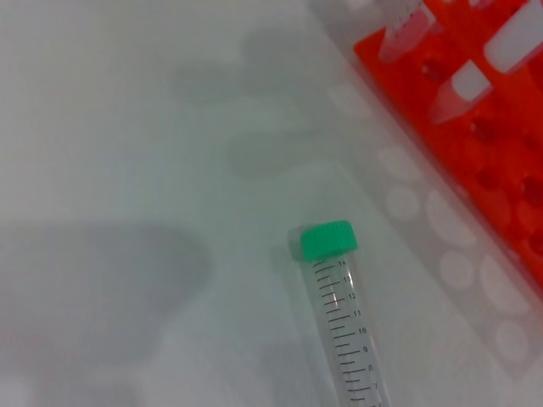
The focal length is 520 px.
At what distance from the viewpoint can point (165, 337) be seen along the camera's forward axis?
0.558 ft

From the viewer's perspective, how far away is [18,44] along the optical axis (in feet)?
0.618

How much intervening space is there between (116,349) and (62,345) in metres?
0.016

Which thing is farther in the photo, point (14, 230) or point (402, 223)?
point (402, 223)

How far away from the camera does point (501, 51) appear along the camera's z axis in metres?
0.180

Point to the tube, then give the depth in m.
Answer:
(340, 322), 0.187 m

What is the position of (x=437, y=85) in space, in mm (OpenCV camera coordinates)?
(75, -53, 229)

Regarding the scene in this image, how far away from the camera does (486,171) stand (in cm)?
22.5

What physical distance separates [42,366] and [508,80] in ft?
0.595

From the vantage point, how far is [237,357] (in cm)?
17.5

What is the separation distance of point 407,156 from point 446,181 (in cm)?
2.0

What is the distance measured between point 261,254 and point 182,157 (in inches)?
1.85

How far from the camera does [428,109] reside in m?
0.224

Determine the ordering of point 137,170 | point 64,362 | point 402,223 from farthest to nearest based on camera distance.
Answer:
point 402,223, point 137,170, point 64,362

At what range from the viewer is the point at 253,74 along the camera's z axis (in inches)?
8.47

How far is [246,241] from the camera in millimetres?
189

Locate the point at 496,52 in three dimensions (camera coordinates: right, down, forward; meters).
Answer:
(0.080, -0.054, 0.182)

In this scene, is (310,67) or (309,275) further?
(310,67)
